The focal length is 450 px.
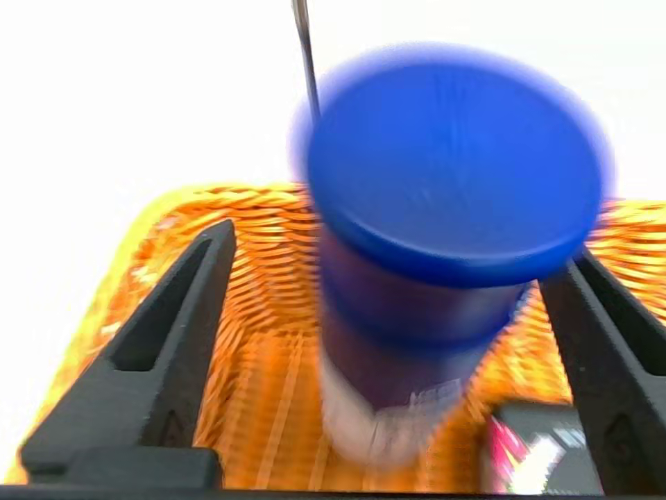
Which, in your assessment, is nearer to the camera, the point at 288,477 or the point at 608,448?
the point at 608,448

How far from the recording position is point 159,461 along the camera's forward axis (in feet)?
0.22

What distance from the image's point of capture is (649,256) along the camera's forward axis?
0.20 metres

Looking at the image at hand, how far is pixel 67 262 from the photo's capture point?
0.32 metres

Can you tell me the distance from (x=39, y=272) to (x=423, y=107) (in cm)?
31.8

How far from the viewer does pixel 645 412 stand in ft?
0.25

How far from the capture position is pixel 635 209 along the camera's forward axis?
19.6 cm

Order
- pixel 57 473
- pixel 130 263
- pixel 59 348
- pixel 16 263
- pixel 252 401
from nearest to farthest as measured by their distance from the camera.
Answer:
pixel 57 473 < pixel 130 263 < pixel 252 401 < pixel 59 348 < pixel 16 263

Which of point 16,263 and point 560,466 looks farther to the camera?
point 16,263

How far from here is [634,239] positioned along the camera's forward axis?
197 mm

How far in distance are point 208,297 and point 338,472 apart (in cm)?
14.1

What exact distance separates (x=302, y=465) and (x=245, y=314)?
0.281 ft

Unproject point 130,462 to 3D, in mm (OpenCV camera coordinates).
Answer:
(-31, 32, 68)

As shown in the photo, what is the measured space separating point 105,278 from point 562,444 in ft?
0.66

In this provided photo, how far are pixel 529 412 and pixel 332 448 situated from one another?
9.4cm

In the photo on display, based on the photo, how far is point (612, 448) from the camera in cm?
8.6

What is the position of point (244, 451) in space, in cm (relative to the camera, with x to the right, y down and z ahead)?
(-4.4, 9.9, 22.2)

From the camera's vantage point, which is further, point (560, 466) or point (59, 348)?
point (59, 348)

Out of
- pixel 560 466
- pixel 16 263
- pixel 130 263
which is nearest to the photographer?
pixel 560 466

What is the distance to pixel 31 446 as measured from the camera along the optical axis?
0.07m

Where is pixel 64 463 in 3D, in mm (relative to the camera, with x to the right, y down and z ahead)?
(-41, 32, 68)

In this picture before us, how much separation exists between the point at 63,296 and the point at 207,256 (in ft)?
0.80

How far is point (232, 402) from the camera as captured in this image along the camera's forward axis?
0.782 feet
